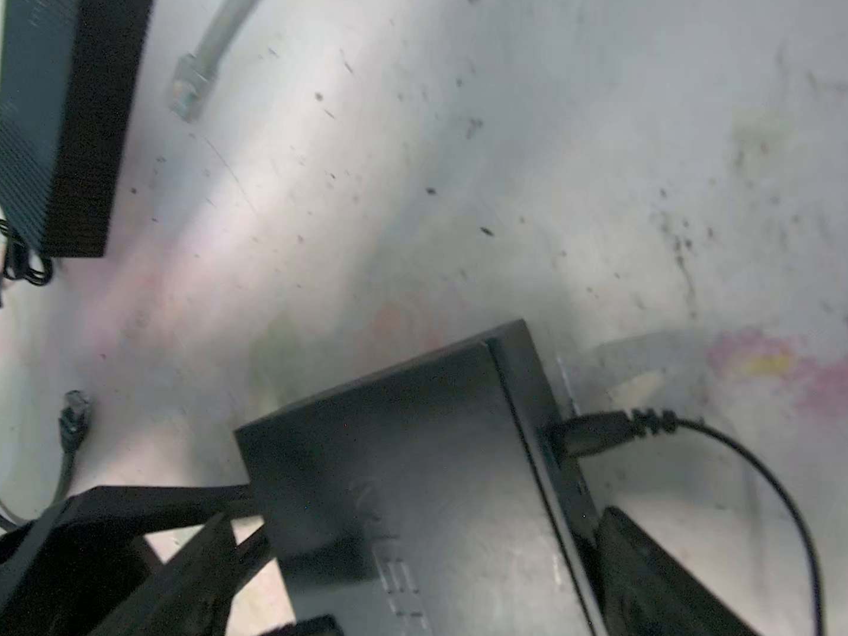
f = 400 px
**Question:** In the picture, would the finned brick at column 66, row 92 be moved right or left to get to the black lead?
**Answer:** right

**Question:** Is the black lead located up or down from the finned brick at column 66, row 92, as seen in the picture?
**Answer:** down

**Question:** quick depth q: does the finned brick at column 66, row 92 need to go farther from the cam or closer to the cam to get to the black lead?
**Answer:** closer

